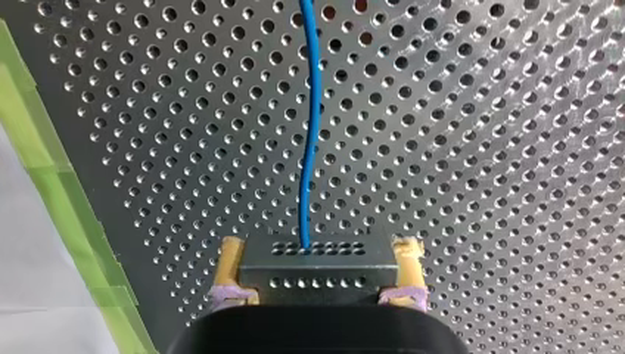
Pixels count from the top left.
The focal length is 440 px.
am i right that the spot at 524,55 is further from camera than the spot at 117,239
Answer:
no
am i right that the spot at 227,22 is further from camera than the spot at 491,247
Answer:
no
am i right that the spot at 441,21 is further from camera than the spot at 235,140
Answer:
no
